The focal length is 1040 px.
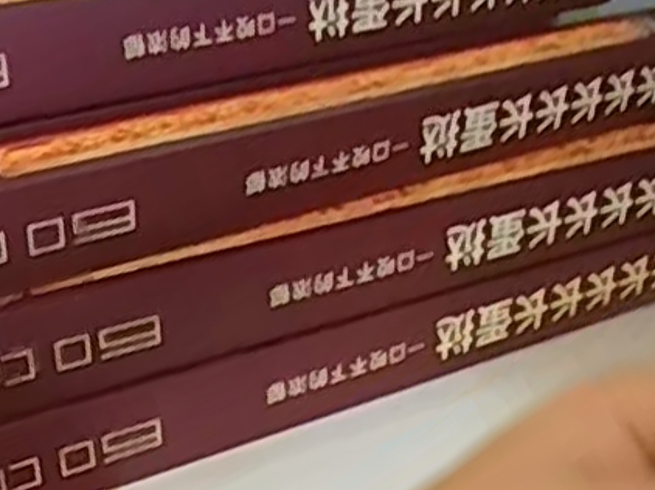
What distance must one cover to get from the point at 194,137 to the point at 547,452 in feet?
1.23

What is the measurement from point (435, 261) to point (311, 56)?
0.502 ft

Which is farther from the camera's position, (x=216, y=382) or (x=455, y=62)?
(x=455, y=62)

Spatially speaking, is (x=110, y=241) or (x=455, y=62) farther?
(x=455, y=62)

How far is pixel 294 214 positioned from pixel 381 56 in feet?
0.51

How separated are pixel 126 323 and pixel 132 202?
0.216ft

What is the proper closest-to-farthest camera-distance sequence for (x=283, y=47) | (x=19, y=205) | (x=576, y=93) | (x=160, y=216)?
1. (x=19, y=205)
2. (x=160, y=216)
3. (x=283, y=47)
4. (x=576, y=93)

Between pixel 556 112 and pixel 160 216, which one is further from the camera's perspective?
pixel 556 112

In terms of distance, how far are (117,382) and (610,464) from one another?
372 millimetres

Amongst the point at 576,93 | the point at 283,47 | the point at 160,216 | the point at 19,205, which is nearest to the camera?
the point at 19,205

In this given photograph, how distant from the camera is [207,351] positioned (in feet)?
1.92

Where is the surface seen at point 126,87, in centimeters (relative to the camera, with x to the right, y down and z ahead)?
(-11.7, -9.2, 60.1)

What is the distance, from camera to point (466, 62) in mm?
691

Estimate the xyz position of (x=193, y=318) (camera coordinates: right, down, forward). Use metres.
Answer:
(-0.075, 0.041, 0.575)

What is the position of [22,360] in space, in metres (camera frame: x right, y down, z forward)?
(-0.157, 0.059, 0.527)

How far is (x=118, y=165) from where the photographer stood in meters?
0.54

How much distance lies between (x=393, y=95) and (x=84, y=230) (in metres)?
0.21

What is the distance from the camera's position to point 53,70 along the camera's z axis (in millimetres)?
574

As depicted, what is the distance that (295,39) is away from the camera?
65.9 cm

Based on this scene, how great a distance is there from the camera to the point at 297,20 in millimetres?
654

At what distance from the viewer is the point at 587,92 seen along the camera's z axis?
0.73 metres

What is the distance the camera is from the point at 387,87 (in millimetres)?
645

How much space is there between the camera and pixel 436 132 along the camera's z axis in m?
0.66
